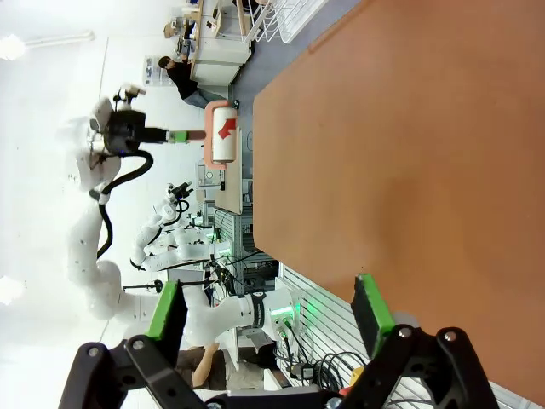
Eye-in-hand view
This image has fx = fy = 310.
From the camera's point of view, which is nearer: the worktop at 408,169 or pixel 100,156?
worktop at 408,169
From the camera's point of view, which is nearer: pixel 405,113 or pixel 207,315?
pixel 405,113
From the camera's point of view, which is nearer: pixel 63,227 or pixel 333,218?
pixel 333,218
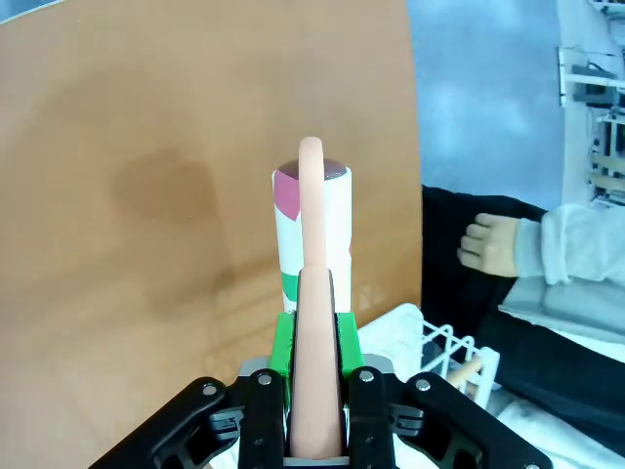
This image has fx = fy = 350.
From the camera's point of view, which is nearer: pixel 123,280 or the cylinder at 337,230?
cylinder at 337,230
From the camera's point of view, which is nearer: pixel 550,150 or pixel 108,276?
pixel 108,276
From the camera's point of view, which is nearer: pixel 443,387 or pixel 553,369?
pixel 443,387
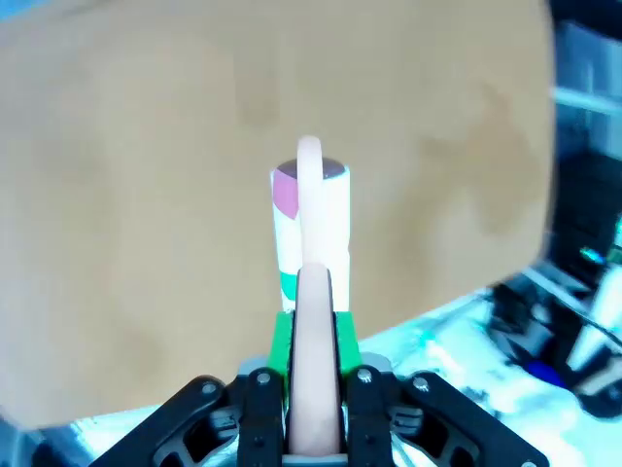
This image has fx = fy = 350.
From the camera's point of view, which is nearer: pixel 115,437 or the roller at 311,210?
roller at 311,210
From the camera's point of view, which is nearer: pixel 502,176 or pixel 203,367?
pixel 203,367
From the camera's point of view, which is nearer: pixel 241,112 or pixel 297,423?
pixel 297,423
